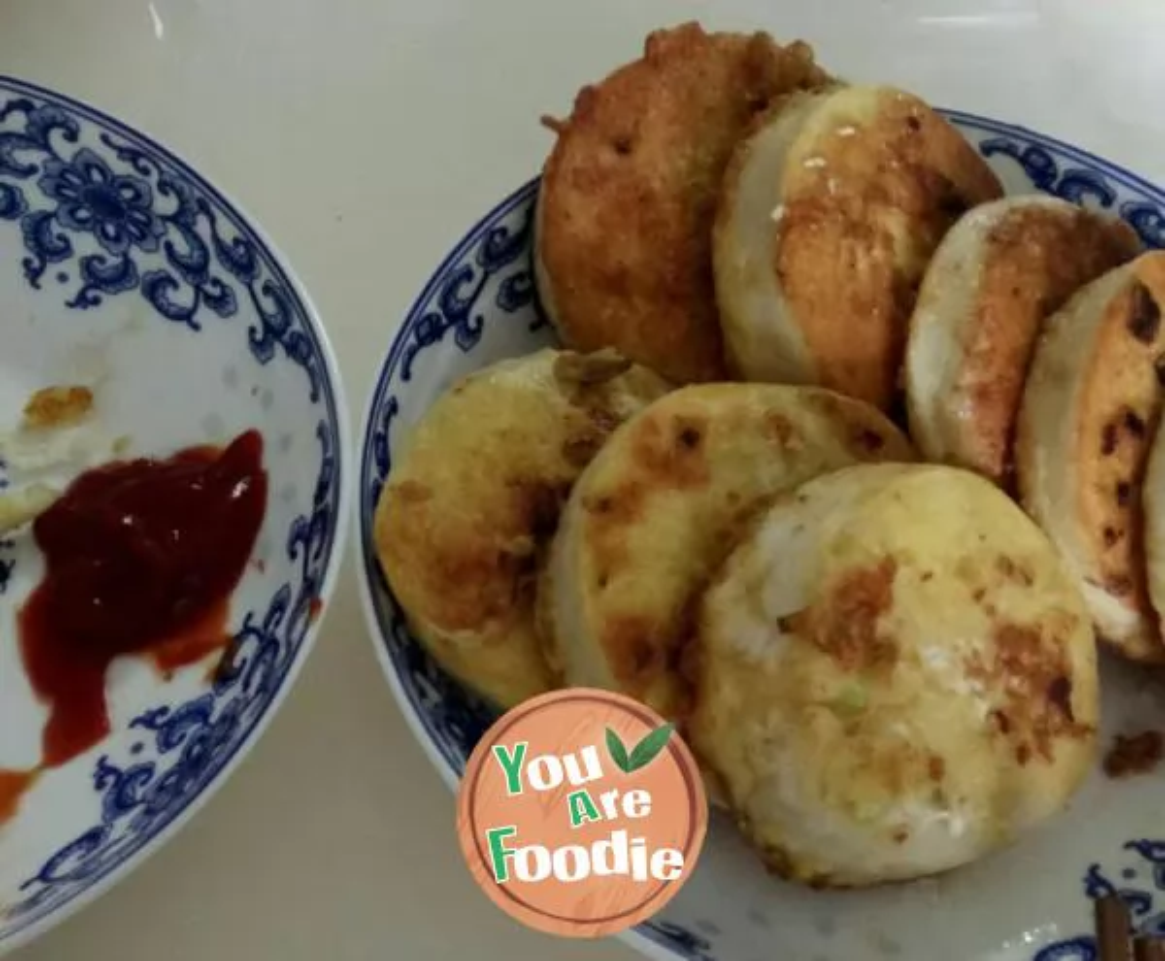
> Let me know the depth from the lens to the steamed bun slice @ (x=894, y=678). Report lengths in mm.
Approximately 307 mm.
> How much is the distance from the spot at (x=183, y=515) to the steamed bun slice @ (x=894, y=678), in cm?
13.5 cm
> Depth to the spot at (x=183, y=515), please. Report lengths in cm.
It's 37.1 cm away.
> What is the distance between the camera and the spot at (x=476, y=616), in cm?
I'd say 33.5 cm.
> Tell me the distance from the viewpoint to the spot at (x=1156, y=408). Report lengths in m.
About 0.341 m.
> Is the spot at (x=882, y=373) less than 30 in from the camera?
yes
